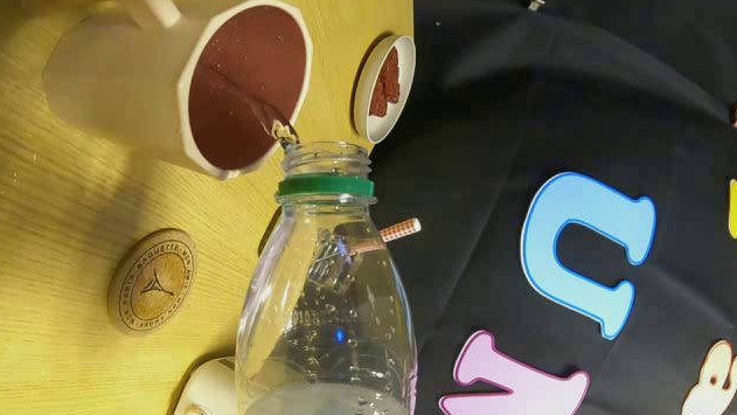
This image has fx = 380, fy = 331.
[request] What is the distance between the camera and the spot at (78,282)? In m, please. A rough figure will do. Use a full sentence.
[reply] From the viewpoint of this photo, the spot at (78,282) is 0.18m away.
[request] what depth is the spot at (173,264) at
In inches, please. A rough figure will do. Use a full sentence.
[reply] Along the camera's viewing axis, the spot at (173,264) is 10in out.
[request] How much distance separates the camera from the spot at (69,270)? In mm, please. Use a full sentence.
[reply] The spot at (69,270) has a depth from the camera of 171mm.
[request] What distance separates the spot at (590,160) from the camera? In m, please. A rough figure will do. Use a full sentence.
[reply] Along the camera's viewing axis, the spot at (590,160) is 0.70m out.
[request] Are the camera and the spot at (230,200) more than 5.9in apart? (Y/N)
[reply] Y
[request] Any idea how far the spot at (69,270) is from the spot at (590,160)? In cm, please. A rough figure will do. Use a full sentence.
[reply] A string stretched from the spot at (69,270) to the spot at (590,160) would measure 85cm.
